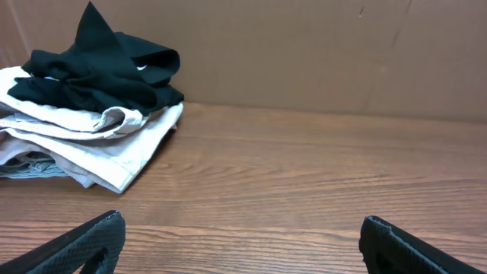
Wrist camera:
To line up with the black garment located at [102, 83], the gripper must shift left.
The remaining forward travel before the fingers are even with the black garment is 10.4 inches.
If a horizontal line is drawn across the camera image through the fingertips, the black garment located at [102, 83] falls above it.
